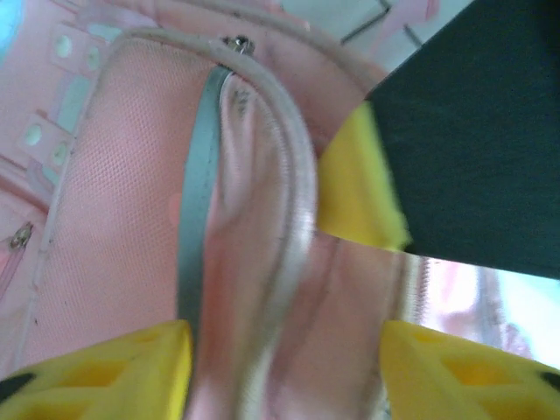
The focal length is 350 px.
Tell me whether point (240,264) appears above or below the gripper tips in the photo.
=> above
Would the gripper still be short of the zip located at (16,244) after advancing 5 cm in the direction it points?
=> yes
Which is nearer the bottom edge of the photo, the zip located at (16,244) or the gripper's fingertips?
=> the gripper's fingertips
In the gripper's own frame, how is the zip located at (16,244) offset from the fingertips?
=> left 6.5 in, then down 1.6 in, then forward 4.4 in
